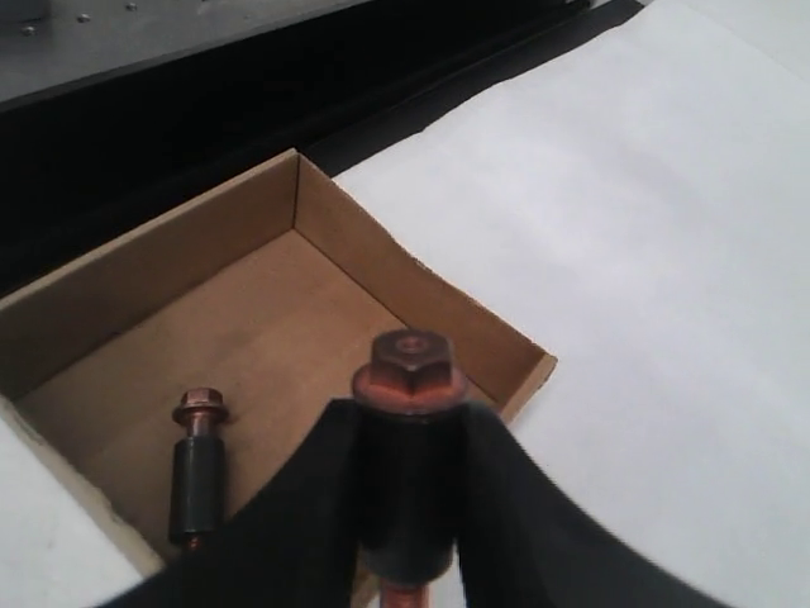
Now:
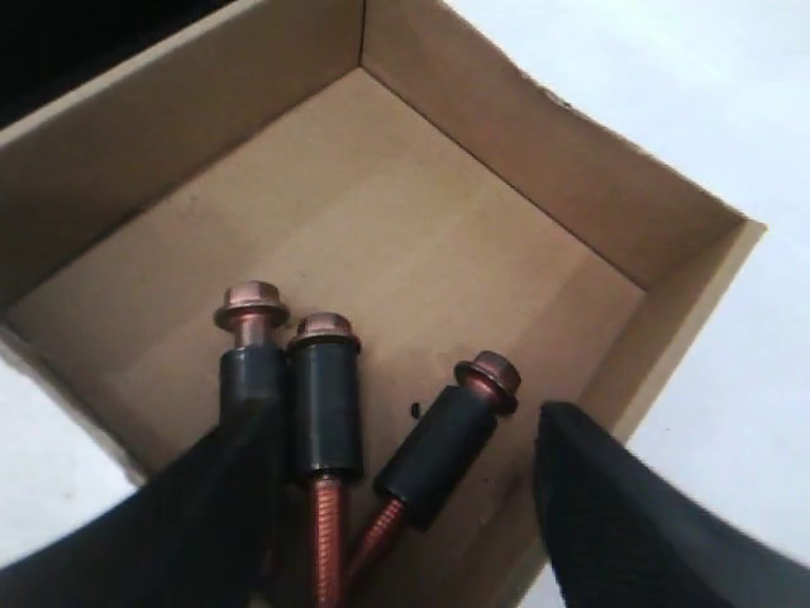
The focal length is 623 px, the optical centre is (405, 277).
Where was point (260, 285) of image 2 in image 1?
[209, 391]
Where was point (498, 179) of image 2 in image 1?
[390, 315]
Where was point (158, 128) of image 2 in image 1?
[142, 276]
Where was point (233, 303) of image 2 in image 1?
[188, 403]
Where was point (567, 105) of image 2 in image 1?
[429, 270]
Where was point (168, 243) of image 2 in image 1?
[139, 358]
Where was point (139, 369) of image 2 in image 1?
[110, 452]
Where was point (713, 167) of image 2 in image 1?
[551, 311]
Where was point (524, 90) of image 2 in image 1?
[402, 258]
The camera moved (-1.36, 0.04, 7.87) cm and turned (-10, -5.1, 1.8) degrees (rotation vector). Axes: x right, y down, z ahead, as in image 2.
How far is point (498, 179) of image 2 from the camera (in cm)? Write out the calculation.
Match in image 1: (390, 315)
Lens distortion: small
Without the rotation = (390, 315) rotated by (10, 5.1, -1.8) degrees = (445, 205)
Parallax in x = 445 - 498 = -53 px
Pixels from centre = 445 - 405 = 40 px
Depth = (focal length * move right - pixels from centre * move ahead) / parallax = (623 * (-1.36) - 40 * 7.87) / (-53) = (-847.28 - 314.8) / (-53) = -1162.08 / (-53) = 21.9 cm
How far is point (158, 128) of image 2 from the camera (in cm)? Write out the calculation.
Match in image 1: (142, 276)
Lens distortion: small
Without the rotation = (142, 276) rotated by (10, 5.1, -1.8) degrees = (200, 175)
Parallax in y = 175 - 128 = 47 px
Pixels from centre = 175 - 277 = -102 px
Depth = (focal length * move down - pixels from centre * move ahead) / parallax = (623 * 0.04 - (-102) * 7.87) / 47 = (24.92 - (-802.74)) / 47 = 827.66 / 47 = 17.6 cm
